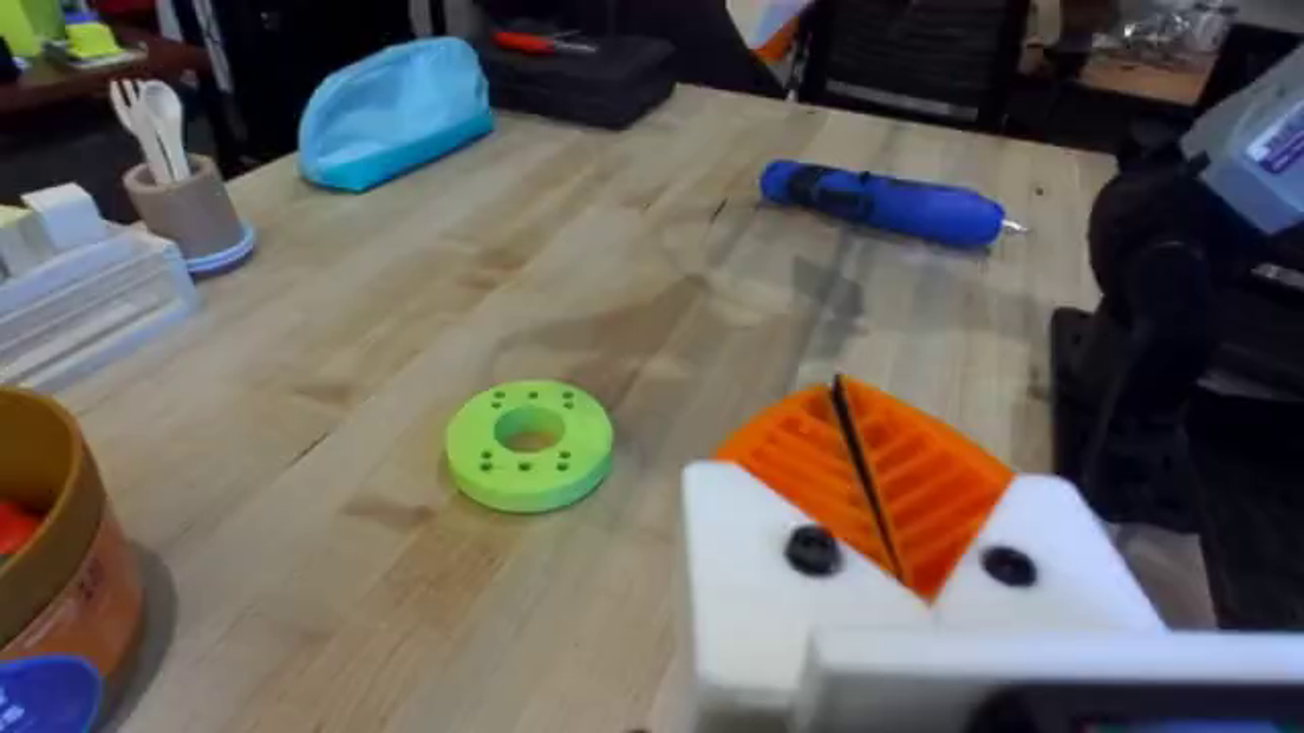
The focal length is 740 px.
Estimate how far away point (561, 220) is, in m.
0.64
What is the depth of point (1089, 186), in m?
0.74
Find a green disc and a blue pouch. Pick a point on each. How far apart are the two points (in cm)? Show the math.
Green disc: pixel (526, 440), depth ≈ 41.3 cm
Blue pouch: pixel (396, 110), depth ≈ 68.5 cm
Difference in the image plane ≈ 32.5 cm
Depth difference = 68.5 - 41.3 = 27.2 cm
Total distance = sqrt(difference in the image plane^2 + depth difference^2) = sqrt(32.5^2 + 27.2^2) = 42.4 cm
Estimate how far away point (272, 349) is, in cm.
47.5
